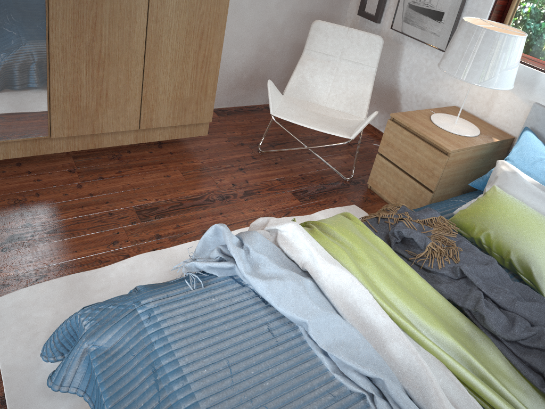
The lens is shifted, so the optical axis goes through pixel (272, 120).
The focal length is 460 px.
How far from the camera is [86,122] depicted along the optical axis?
7.69 ft

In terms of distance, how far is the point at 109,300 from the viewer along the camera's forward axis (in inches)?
59.5

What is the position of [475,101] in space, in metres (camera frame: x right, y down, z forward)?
(1.26, -0.12, 2.90)

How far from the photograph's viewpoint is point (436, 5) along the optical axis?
3.02 metres

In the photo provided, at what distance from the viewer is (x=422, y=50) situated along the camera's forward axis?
3.18 m

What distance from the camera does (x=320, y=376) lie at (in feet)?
4.30

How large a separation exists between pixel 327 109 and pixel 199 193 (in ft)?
3.65

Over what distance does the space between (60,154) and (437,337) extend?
209 centimetres

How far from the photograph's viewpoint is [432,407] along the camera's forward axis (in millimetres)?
1209

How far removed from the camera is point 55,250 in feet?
6.38

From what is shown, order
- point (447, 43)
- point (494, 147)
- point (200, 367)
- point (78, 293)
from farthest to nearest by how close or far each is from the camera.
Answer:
point (447, 43)
point (494, 147)
point (78, 293)
point (200, 367)

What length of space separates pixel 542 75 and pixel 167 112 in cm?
207

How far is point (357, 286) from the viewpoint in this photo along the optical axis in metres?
1.53

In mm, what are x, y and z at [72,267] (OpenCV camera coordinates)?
(-811, 596, 1879)

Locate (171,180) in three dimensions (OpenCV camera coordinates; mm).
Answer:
(-554, 330, 2551)

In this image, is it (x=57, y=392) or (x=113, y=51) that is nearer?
(x=57, y=392)

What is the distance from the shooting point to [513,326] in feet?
4.76

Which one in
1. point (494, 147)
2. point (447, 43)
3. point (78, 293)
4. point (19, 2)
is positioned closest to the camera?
point (78, 293)

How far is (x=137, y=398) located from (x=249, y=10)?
2.54 metres

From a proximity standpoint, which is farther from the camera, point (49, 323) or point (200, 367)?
point (49, 323)

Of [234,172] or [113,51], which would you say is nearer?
[113,51]

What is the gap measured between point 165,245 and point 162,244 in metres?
0.02

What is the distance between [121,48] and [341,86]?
1.52 metres
